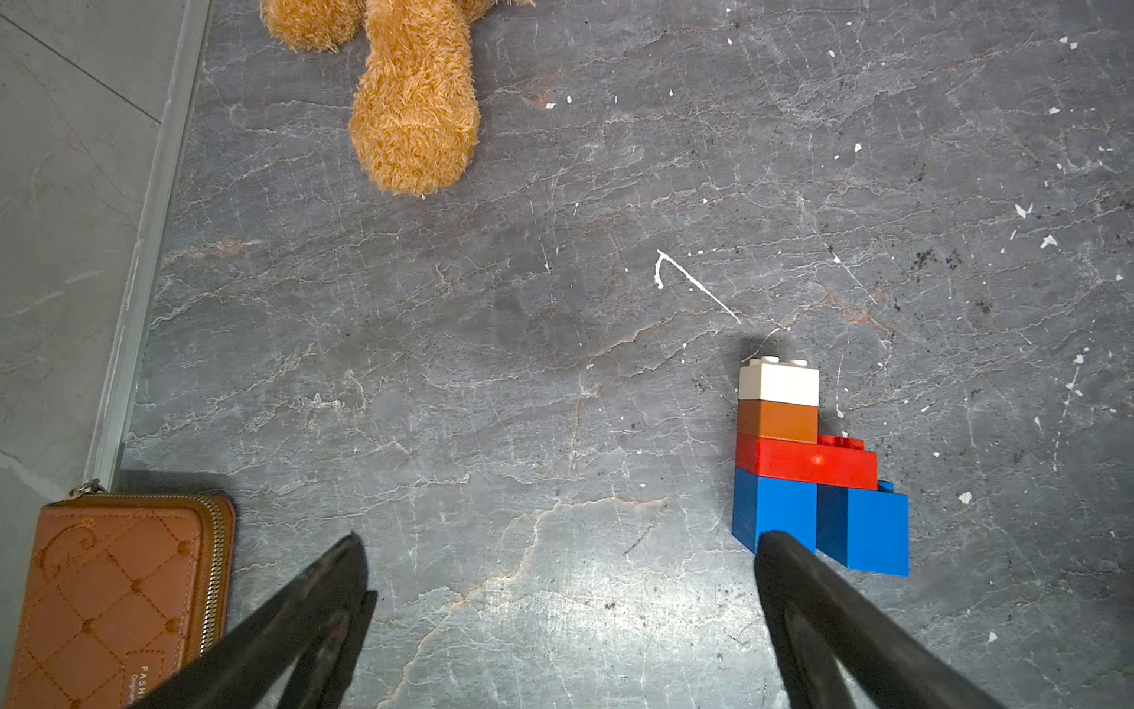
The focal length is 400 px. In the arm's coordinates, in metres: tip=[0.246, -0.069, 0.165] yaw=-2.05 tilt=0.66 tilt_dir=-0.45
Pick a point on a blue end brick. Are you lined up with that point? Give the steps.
Blue end brick: pixel (774, 503)
Going straight down, the gripper lands at: (573, 477)
Error right in the image ≈ 0.108 m
Error up in the image ≈ -0.009 m
Image right, in the arm's axes = (cos(yaw), sin(yaw)) = (cos(-2.05), sin(-2.05)) = (-0.461, -0.887)
Image up, in the arm's axes = (-sin(yaw), cos(yaw)) = (0.887, -0.461)
Move = error right · image right + error up · image up = 0.108 · (-0.461, -0.887) + (-0.009) · (0.887, -0.461) = (-0.058, -0.092) m
Target = tip + move = (0.246, -0.069) + (-0.058, -0.092) = (0.188, -0.161) m
Length of the move = √((-0.058)² + (-0.092)²) = 0.109 m
Lined up (within 0.02 m)? 0.109 ≥ 0.02, so no
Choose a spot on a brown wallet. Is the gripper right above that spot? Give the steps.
Brown wallet: pixel (132, 557)
Going straight down, the gripper lands at: (573, 477)
Error right in the image ≈ -0.246 m
Error up in the image ≈ -0.036 m
Image right, in the arm's axes = (cos(yaw), sin(yaw)) = (cos(-2.05), sin(-2.05)) = (-0.461, -0.887)
Image up, in the arm's axes = (-sin(yaw), cos(yaw)) = (0.887, -0.461)
Move = error right · image right + error up · image up = -0.246 · (-0.461, -0.887) + (-0.036) · (0.887, -0.461) = (0.081, 0.235) m
Target = tip + move = (0.246, -0.069) + (0.081, 0.235) = (0.327, 0.166) m
Length of the move = √(0.081² + 0.235²) = 0.249 m
Lined up (within 0.02 m)? 0.249 ≥ 0.02, so no
